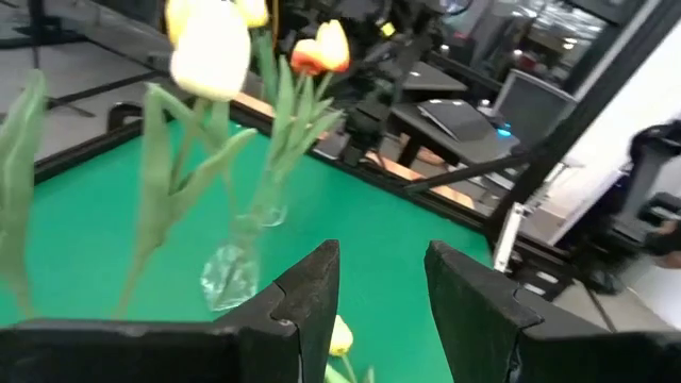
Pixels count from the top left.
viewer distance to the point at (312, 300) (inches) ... 2.7
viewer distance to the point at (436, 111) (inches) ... 45.4
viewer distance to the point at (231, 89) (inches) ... 6.7
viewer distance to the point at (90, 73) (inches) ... 91.0
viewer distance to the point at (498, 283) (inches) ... 2.9
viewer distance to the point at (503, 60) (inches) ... 125.6
